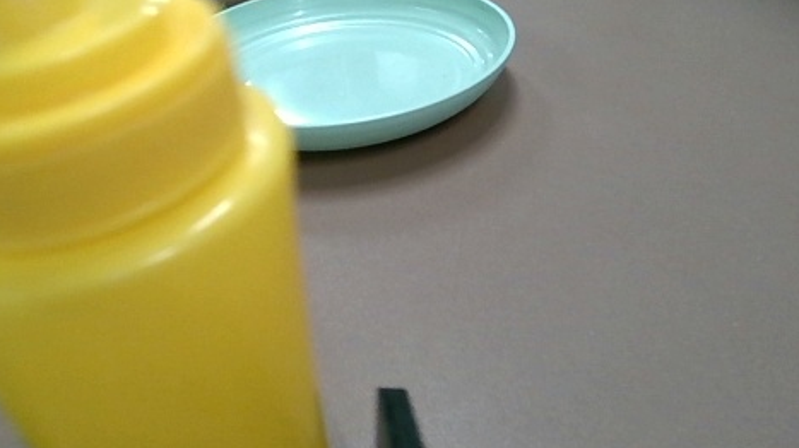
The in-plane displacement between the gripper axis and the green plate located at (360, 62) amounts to 3.9cm to the right and 10.2cm up.
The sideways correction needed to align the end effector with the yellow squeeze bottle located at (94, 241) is 1.0cm to the left.
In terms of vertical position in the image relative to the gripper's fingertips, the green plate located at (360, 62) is further up.
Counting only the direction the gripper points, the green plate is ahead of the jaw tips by 24.2cm.
